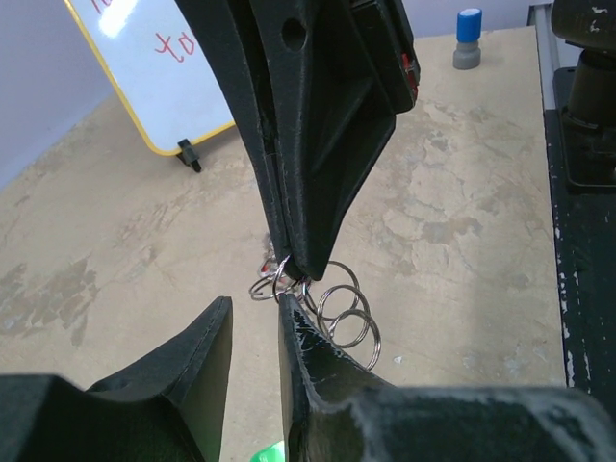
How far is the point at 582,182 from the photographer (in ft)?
1.149

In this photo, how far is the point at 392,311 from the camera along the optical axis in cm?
31.1

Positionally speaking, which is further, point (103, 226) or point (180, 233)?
point (103, 226)

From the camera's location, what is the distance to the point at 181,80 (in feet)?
1.608

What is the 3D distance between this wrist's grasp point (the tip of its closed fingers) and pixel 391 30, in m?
0.110

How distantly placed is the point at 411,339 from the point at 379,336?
0.071ft

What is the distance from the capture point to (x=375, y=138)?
6.78 inches

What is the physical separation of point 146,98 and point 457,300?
400mm

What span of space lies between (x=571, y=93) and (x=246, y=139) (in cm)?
36.8

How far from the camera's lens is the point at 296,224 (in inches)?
5.63

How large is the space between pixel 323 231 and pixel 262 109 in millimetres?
48

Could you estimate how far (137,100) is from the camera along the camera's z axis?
0.471 m

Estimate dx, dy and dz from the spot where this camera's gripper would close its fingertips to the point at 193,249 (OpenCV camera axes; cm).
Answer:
(-9.5, -0.8, 25.6)

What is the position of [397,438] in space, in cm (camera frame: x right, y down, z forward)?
(0.6, 1.5, 3.1)

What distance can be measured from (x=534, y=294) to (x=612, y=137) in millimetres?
178

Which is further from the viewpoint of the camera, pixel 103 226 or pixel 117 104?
pixel 117 104

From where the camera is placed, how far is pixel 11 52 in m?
0.611

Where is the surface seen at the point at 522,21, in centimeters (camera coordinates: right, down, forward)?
(30.9, -30.3, 62.1)

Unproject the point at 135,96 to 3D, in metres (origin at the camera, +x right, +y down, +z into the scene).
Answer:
(-0.203, -0.157, 0.471)

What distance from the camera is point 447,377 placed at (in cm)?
26.9

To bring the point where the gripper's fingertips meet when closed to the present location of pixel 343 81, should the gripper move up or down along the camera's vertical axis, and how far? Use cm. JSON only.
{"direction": "up", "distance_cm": 8.4}

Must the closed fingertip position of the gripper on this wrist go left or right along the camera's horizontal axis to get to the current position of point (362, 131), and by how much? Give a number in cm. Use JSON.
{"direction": "right", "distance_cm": 4.1}

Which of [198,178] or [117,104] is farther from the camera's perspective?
[117,104]

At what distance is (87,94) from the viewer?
74.6 cm

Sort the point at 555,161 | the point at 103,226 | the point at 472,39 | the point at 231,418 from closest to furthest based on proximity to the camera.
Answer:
the point at 231,418, the point at 555,161, the point at 103,226, the point at 472,39

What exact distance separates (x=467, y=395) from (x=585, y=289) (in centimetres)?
31.4

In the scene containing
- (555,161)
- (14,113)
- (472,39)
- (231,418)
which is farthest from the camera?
(14,113)
